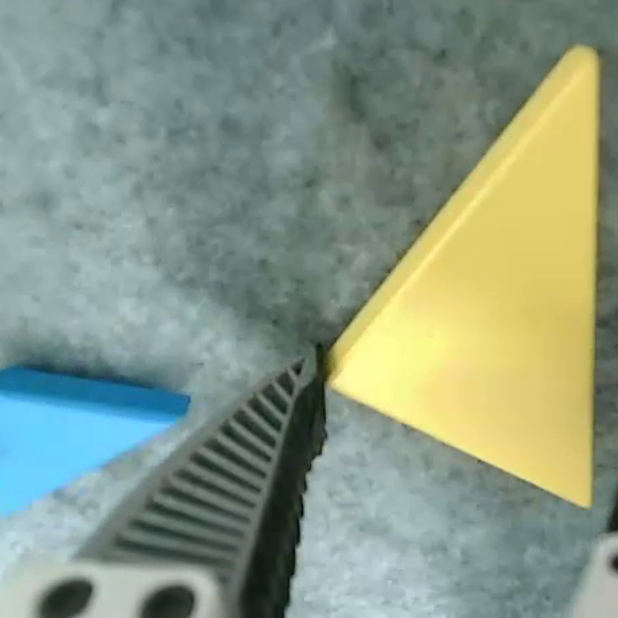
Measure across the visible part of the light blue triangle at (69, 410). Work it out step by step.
Real size ≈ 1.9 cm
Edges: (49, 371), (99, 466)
Size in the image = √((99 − 49)² + (466 − 371)²) = 107 px
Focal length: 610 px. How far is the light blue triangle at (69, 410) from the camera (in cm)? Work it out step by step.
Distance from the camera = focal length × real size / size in the image = 610 × 1.9 / 107 = 10.8 cm
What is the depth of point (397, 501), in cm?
13.6
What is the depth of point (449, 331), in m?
0.103
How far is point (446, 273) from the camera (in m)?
0.097
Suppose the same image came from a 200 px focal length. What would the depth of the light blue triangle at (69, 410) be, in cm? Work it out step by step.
Distance from the camera = focal length × real size / size in the image = 200 × 1.9 / 107 = 3.6 cm
